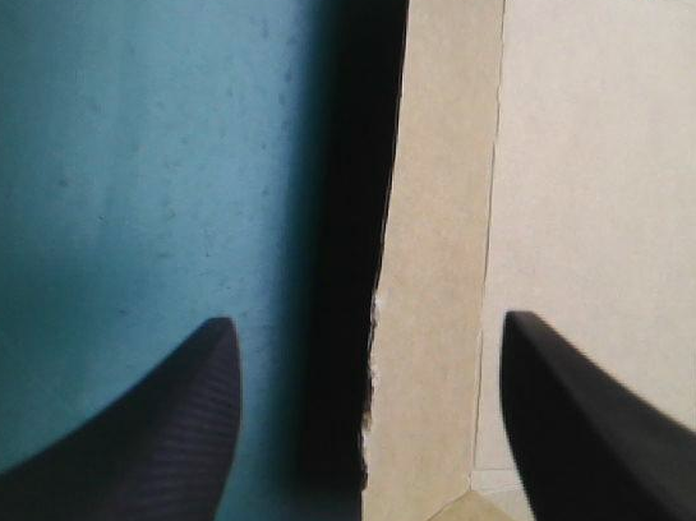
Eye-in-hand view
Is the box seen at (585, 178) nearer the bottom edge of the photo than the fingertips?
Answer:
No.
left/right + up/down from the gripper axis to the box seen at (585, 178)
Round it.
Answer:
It's 12cm right and 4cm down in the gripper's frame.
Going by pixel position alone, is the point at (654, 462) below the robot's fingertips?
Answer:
Yes.
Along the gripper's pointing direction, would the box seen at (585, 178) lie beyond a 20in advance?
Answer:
no
